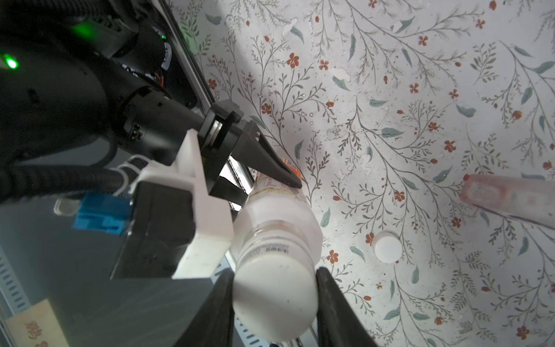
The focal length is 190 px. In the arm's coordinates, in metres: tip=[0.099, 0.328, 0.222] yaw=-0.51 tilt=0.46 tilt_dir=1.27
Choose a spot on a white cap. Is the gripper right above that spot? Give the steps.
White cap: pixel (270, 288)
Spot straight below the gripper: (276, 280)
Gap right in the picture ≈ -0.002 m
Gap up in the picture ≈ 0.001 m
Picture right, in the arm's axes = (cos(yaw), sin(yaw)) = (cos(-0.51), sin(-0.51)) = (0.873, -0.488)
Picture up, in the arm's axes = (-sin(yaw), cos(yaw)) = (0.488, 0.873)
Move = gap right × picture right + gap up × picture up = -0.002 × (0.873, -0.488) + 0.001 × (0.488, 0.873) = (-0.001, 0.002) m
New position = tip + move = (0.099, 0.328) + (-0.001, 0.002) = (0.098, 0.330) m
Distance to move = √((-0.001)² + 0.002²) = 0.002 m
Lined up (within 0.02 m)? 0.002 < 0.02, so yes
